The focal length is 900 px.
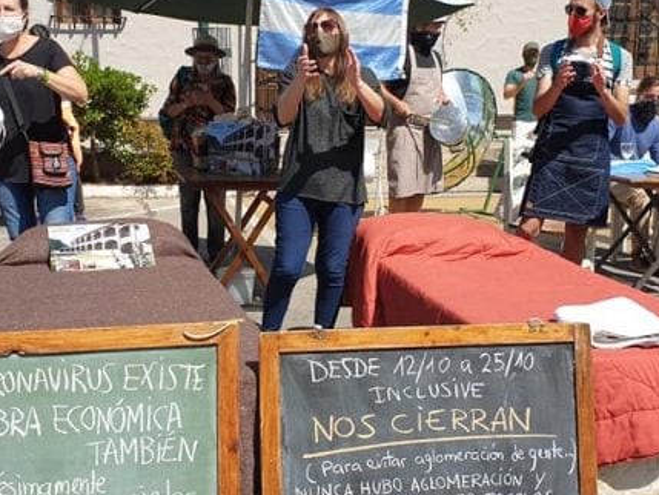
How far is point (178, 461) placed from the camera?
2511 mm

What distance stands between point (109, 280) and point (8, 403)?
5.34 ft

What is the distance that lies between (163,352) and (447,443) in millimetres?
891

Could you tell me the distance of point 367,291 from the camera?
423cm

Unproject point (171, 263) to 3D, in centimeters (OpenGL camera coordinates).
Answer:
(-77, -8, -434)

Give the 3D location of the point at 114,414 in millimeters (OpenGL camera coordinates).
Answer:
(-595, -461, -2463)

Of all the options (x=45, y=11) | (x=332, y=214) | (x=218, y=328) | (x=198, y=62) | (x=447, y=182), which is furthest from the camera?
(x=45, y=11)

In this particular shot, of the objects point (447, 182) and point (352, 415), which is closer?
point (352, 415)

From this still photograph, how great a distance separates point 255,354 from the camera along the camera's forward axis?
3.01 m

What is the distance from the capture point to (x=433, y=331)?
271 centimetres

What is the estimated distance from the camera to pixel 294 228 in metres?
4.14

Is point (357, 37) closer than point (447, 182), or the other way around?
point (357, 37)

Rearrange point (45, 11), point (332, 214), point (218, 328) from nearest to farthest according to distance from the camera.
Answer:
1. point (218, 328)
2. point (332, 214)
3. point (45, 11)

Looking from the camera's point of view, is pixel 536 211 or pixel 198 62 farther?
pixel 198 62

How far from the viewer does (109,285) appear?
3.92 metres

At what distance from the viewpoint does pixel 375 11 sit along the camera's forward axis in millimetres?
5054

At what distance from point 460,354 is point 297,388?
1.67ft

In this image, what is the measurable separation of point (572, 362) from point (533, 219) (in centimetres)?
218

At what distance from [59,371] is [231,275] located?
3141mm

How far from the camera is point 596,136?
4.74 metres

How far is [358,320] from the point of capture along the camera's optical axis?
14.2ft

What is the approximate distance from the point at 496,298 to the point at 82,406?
1696 mm

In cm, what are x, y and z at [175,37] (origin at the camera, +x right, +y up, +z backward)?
(-209, 285, -1196)
